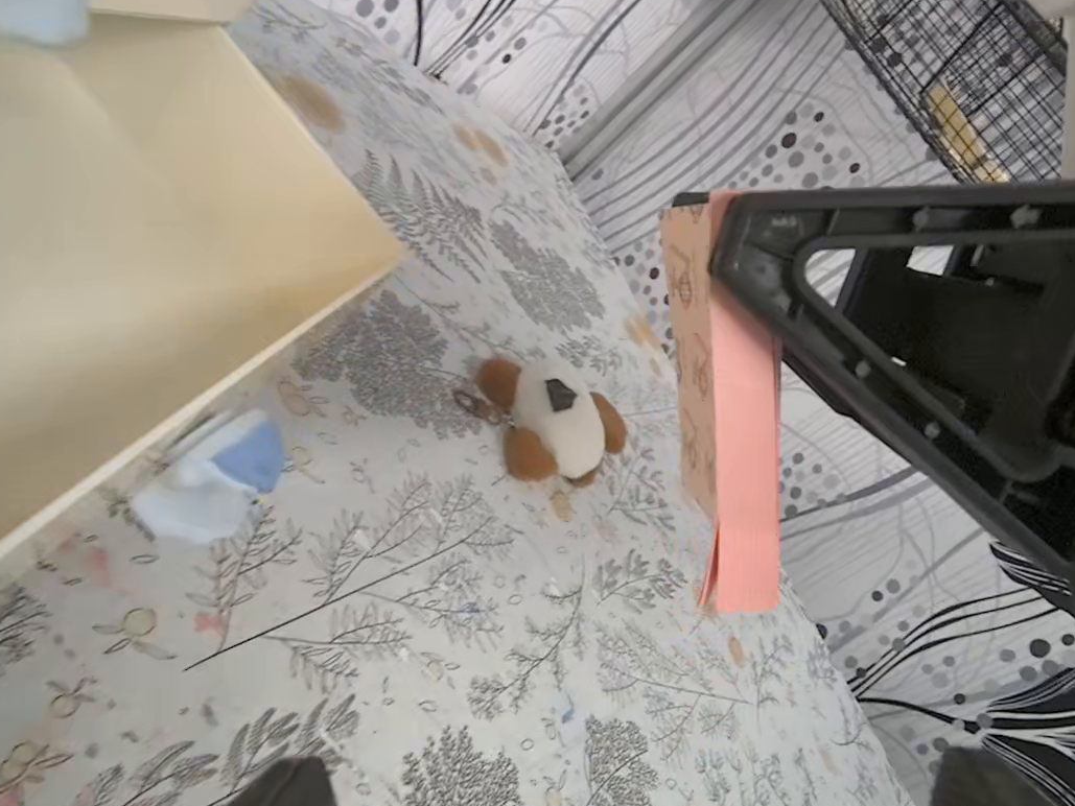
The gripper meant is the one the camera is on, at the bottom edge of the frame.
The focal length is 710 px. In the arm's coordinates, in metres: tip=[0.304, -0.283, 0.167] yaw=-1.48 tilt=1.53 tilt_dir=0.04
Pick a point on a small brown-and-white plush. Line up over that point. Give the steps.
Small brown-and-white plush: at (557, 429)
Where the gripper would land: below the picture
Error right in the picture: about 0.082 m
Error up in the picture: about 0.282 m
Picture right, in the arm's axes = (cos(yaw), sin(yaw)) = (cos(-1.48), sin(-1.48)) = (0.091, -0.996)
Picture up, in the arm's axes = (-sin(yaw), cos(yaw)) = (0.996, 0.091)
Move = error right * picture right + error up * picture up = 0.082 * (0.091, -0.996) + 0.282 * (0.996, 0.091) = (0.288, -0.056) m
New position = tip + move = (0.304, -0.283) + (0.288, -0.056) = (0.592, -0.339) m
Length of the move = sqrt(0.288^2 + (-0.056)^2) = 0.293 m
Already lined up (within 0.02 m)? 0.293 >= 0.02, so no
